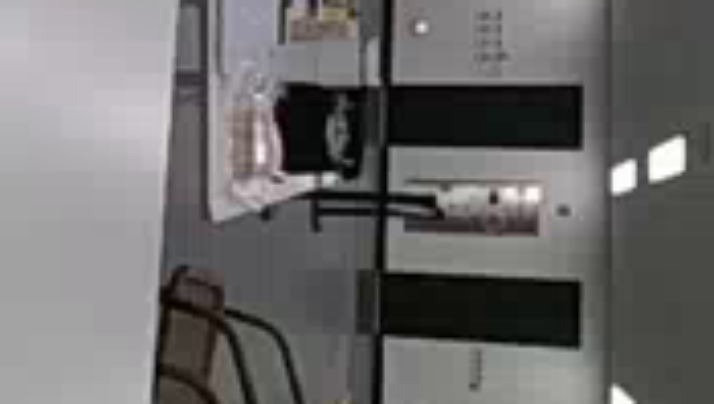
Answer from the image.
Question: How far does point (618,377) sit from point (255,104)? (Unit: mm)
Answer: About 9218 millimeters

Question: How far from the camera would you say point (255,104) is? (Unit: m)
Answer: About 1.395 meters

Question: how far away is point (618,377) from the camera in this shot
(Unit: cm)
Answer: About 992.1 centimeters

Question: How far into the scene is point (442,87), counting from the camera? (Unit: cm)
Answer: About 1093.6 centimeters

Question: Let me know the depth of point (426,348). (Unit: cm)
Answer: About 1099.8 centimeters

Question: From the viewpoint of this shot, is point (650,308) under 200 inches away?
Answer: No

